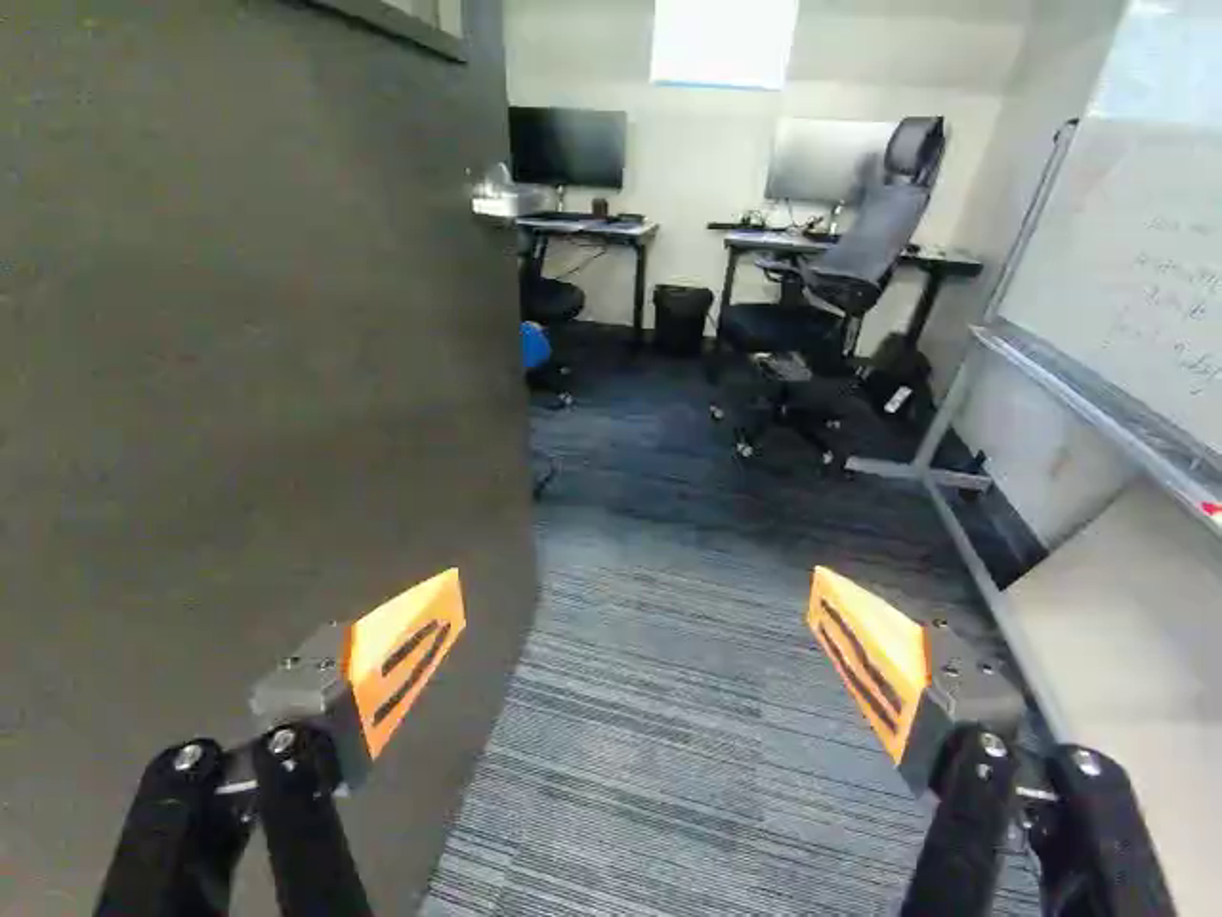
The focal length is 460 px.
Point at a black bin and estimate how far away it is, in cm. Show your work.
Position in the image: (678, 321)
Edges: (655, 320), (705, 320)
Size in the image = 705 − 655 = 50 px
Actual size ≈ 31.6 cm
Distance from the camera = focal length × actual size ÷ size in the image = 460 × 31.6 ÷ 50 = 290.7 cm
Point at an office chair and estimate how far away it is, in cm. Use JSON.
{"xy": [883, 230], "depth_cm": 166.2}
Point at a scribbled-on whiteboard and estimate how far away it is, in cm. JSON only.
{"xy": [1135, 251], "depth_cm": 95.2}
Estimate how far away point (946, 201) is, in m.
2.440
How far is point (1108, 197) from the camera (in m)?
1.049
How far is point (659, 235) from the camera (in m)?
2.860
